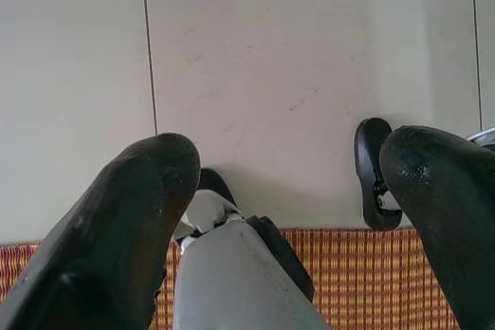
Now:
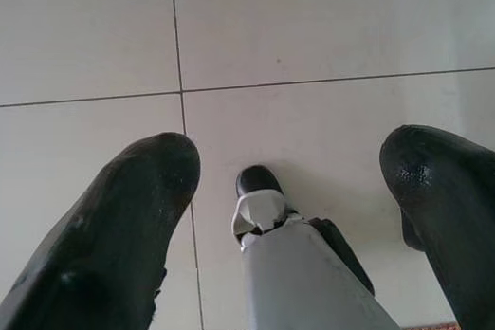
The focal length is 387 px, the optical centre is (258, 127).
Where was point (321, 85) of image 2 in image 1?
out of view
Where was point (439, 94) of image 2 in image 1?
out of view
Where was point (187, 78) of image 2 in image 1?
out of view
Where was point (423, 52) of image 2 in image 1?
out of view
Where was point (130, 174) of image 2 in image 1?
on the gripper
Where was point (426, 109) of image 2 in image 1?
[392, 13]
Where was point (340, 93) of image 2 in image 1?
out of view
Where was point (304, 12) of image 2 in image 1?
out of view
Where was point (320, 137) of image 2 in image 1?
[288, 36]
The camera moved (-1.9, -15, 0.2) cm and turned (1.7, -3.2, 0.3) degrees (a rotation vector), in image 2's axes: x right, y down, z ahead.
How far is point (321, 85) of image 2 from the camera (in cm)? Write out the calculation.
In image 1: out of view, so can't triangulate
Depth by eye ≈ 65.2 cm
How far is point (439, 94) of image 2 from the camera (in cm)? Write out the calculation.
In image 1: out of view, so can't triangulate
Depth by eye ≈ 66.2 cm
